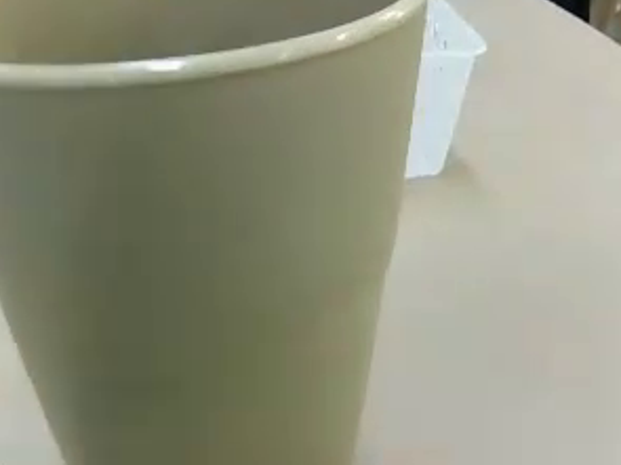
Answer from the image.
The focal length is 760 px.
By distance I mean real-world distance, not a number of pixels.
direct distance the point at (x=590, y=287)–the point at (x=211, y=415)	23.1 centimeters
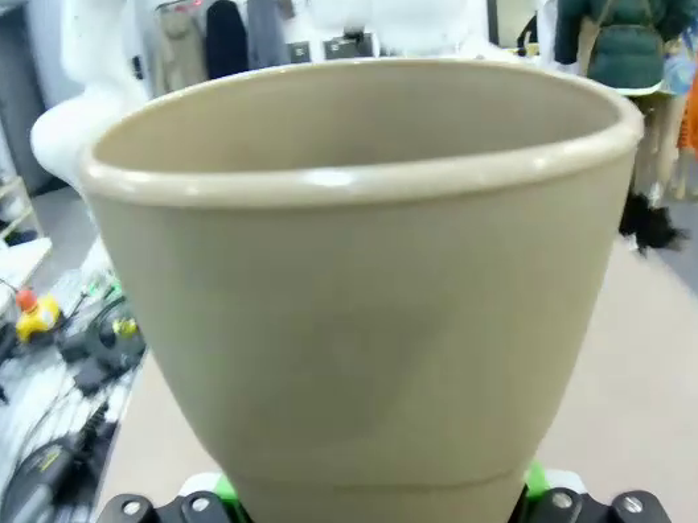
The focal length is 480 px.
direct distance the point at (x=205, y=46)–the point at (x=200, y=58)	10.9 centimeters
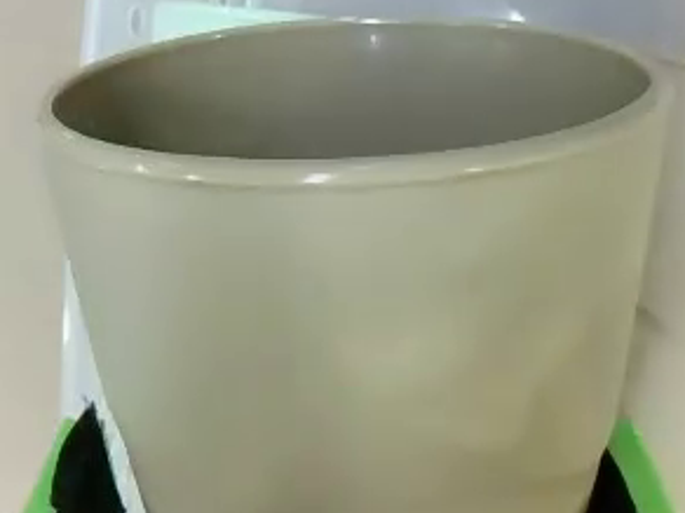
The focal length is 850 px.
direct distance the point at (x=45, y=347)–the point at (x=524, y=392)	22.3 centimeters
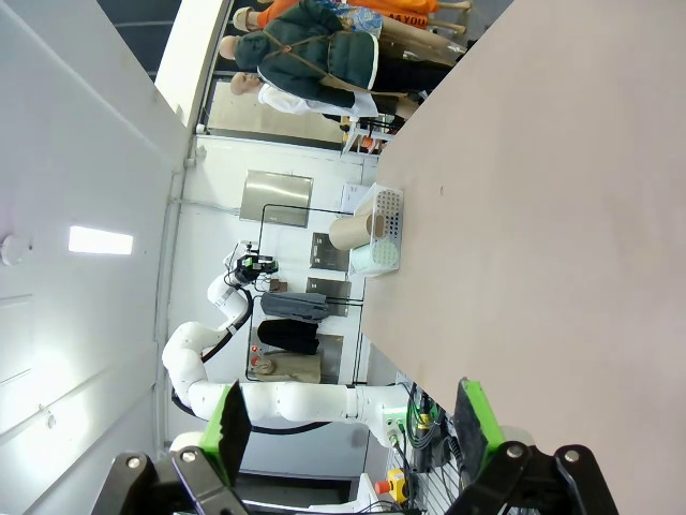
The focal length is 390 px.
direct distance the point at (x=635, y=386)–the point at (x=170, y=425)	468.5 centimeters
